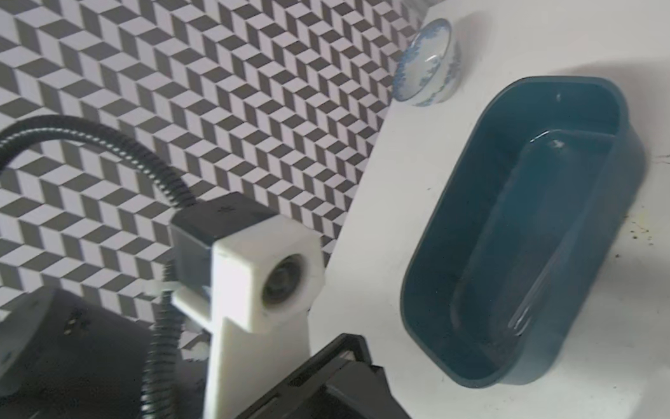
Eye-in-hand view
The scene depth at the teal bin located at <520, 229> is 37.6 centimeters.
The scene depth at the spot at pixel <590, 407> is 26.4 centimeters.
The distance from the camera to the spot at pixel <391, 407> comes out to 17.3 centimeters.
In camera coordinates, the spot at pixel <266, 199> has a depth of 71.7 centimeters.
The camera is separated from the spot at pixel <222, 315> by 15.9 centimeters.
